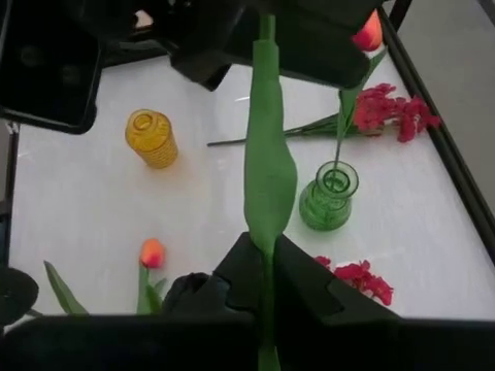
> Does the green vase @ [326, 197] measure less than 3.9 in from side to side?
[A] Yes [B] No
A
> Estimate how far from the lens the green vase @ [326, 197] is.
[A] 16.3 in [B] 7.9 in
A
